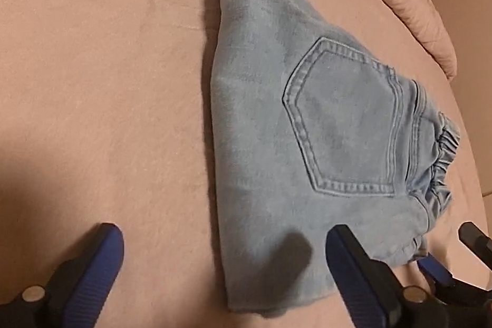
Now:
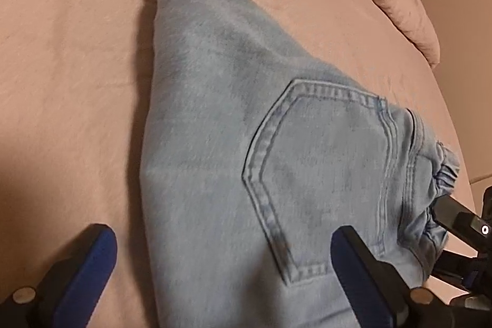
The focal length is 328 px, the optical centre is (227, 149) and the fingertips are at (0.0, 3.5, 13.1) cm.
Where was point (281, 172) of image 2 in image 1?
[311, 102]
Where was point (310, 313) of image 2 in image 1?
[333, 219]
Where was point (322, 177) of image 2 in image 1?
[342, 113]
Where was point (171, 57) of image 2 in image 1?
[237, 8]
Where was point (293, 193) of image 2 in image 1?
[320, 119]
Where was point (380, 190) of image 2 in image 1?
[389, 136]
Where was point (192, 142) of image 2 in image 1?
[250, 62]
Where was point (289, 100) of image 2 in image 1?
[317, 52]
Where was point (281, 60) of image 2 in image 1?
[312, 21]
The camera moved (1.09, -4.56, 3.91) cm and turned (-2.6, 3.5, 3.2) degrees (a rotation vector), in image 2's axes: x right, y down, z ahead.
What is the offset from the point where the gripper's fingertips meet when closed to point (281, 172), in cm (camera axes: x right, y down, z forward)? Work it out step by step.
Match in image 1: (311, 102)
Lens distortion: small
Corrected for the turn = (311, 102) rotated by (2.6, -3.5, -3.2) degrees = (287, 83)
Shift in y = 83 - 172 = -89 px
Pixels from centre = 83 - 149 = -66 px
Depth = (focal length * move down - pixels from centre * move ahead) / shift = (328 * (-4.56) - (-66) * 3.91) / (-89) = (-1495.68 - (-258.06)) / (-89) = -1237.62 / (-89) = 13.9 cm
Right of the camera = (x - centre x) * depth / focal length = (281 - 227) * 13.9 / 328 = 2.3 cm
Down from the camera = (y - centre y) * depth / focal length = (172 - 149) * 13.9 / 328 = 1.0 cm
From the fingertips = (right, down, depth) - fingertips = (2.3, 1.0, 13.9) - (0.0, 3.5, 13.1) = (2.3, -2.5, 0.8) cm
Would closing now pinch that exact spot? no
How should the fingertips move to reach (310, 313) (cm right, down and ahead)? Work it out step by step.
Match in image 1: (333, 219)
Lens distortion: too large to triangulate
Depth ≈ 12.3 cm
Right of the camera ≈ 3.5 cm
Down from the camera ≈ 7.0 cm
From the fingertips = (right, down, depth) - fingertips = (3.5, 7.0, 12.3) - (0.0, 3.5, 13.1) = (3.5, 3.5, -0.8) cm
Would closing now pinch that exact spot? no
